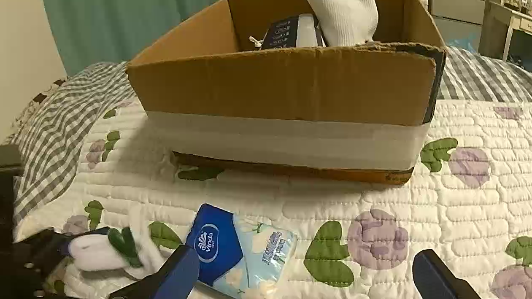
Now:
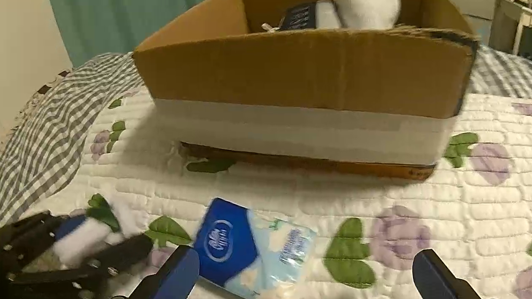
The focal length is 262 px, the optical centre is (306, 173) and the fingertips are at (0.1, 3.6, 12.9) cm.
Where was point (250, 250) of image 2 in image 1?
[235, 251]
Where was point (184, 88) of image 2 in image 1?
[174, 102]
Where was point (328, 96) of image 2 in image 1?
[304, 108]
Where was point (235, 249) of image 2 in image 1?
[221, 250]
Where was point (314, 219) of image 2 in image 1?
[295, 223]
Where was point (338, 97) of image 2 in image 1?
[314, 109]
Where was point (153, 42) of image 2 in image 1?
[145, 58]
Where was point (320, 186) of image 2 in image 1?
[302, 192]
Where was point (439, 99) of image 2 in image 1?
[409, 108]
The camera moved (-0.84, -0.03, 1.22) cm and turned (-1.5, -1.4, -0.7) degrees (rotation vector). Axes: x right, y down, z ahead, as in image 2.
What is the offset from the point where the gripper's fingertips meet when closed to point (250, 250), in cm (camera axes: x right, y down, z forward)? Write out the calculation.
Same point in image 1: (235, 251)
Lens distortion: small
Without the rotation = (235, 251) rotated by (1.5, 1.4, 0.7) degrees = (241, 242)
Disparity in x = 241 - 250 = -9 px, too small to triangulate
Depth by eye ≈ 14.3 cm
Right of the camera ≈ -3.2 cm
Down from the camera ≈ 4.4 cm
From the fingertips = (right, down, depth) - fingertips = (-3.2, 4.4, 14.3) - (0.1, 3.6, 12.9) = (-3.3, 0.8, 1.4) cm
Between the fingers? maybe
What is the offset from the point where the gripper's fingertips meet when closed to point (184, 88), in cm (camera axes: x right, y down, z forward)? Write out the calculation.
Same point in image 1: (174, 102)
Lens distortion: too large to triangulate
Depth by eye ≈ 14.9 cm
Right of the camera ≈ -7.9 cm
Down from the camera ≈ -5.5 cm
From the fingertips = (right, down, depth) - fingertips = (-7.9, -5.5, 14.9) - (0.1, 3.6, 12.9) = (-8.0, -9.1, 2.0) cm
Between the fingers? no
